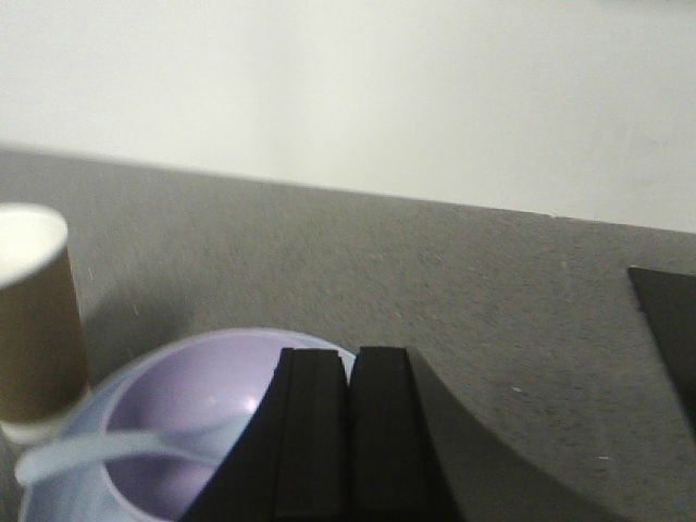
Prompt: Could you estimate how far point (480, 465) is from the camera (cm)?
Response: 7.3

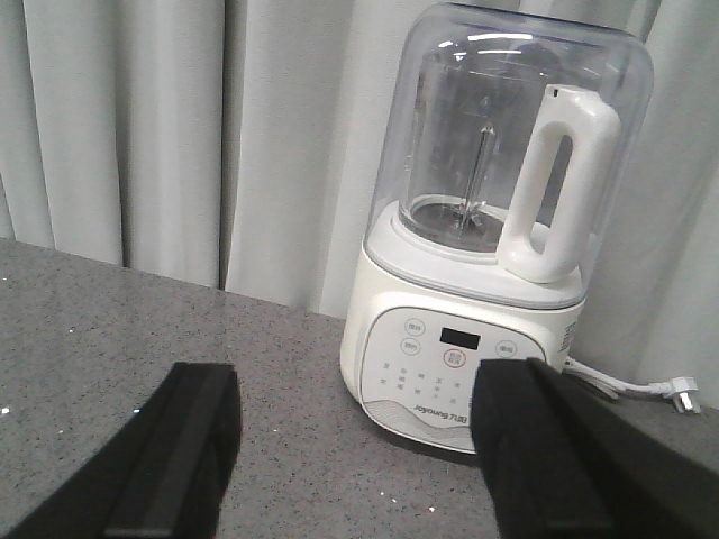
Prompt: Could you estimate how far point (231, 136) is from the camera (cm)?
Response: 62.5

